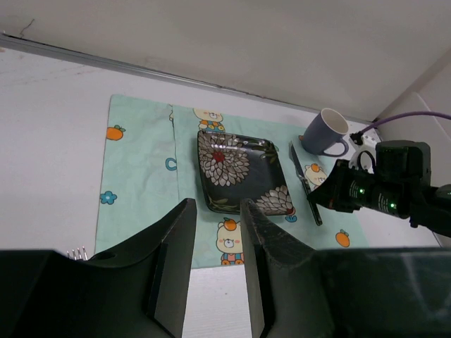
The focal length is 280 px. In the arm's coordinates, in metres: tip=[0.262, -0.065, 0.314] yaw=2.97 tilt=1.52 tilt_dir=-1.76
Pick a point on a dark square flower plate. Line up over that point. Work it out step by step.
Dark square flower plate: at (240, 168)
Spot straight below the gripper: (139, 306)
Error right in the picture ≈ 0.159 m
Error up in the picture ≈ 0.278 m
Picture right, in the arm's axes = (cos(yaw), sin(yaw)) = (cos(2.97), sin(2.97)) = (-0.985, 0.171)
Picture up, in the arm's axes = (-sin(yaw), cos(yaw)) = (-0.171, -0.985)
Move = error right × picture right + error up × picture up = 0.159 × (-0.985, 0.171) + 0.278 × (-0.171, -0.985) = (-0.204, -0.247) m
Target = tip + move = (0.262, -0.065) + (-0.204, -0.247) = (0.058, -0.312) m
Distance to move = √((-0.204)² + (-0.247)²) = 0.320 m
Lined up already (within 0.02 m)? 0.320 ≥ 0.02, so no
